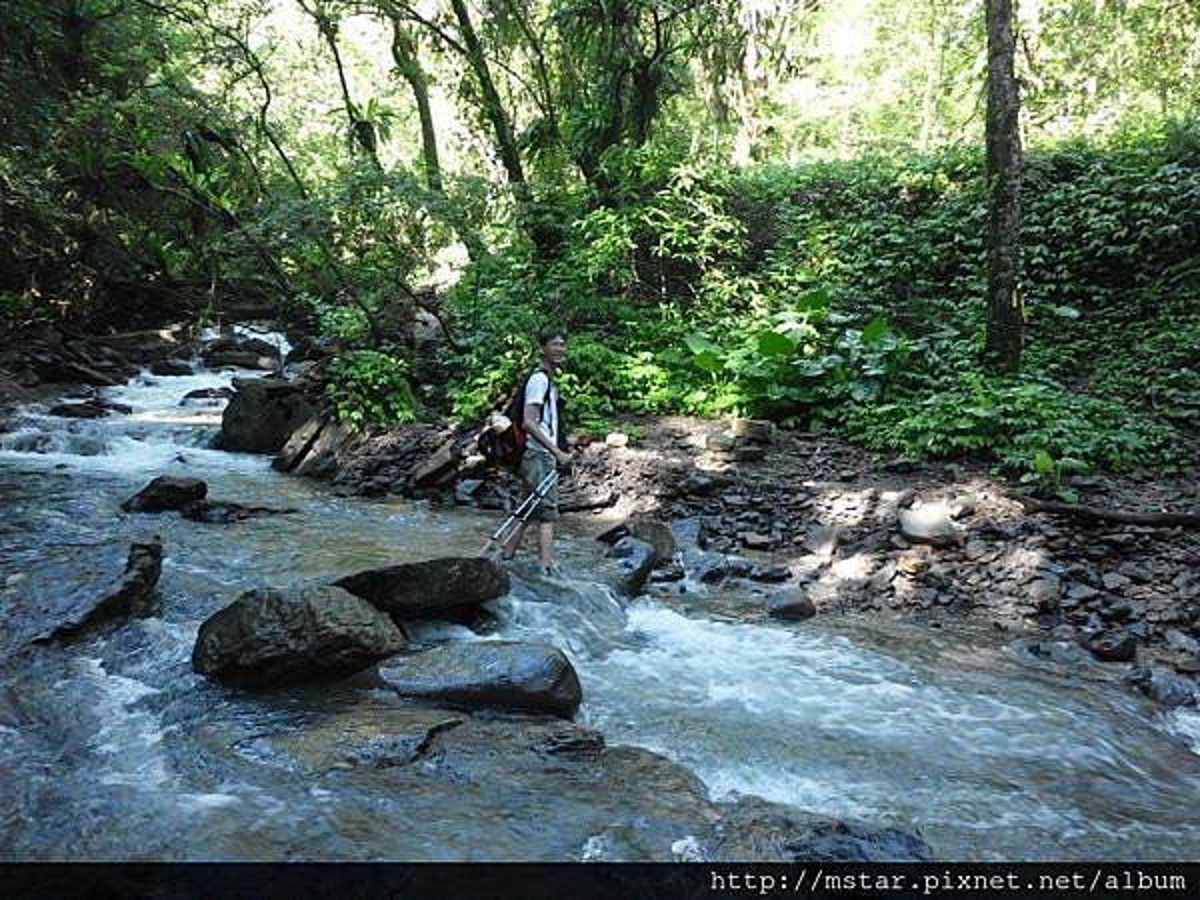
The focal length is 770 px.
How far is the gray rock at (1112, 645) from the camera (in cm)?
607.0
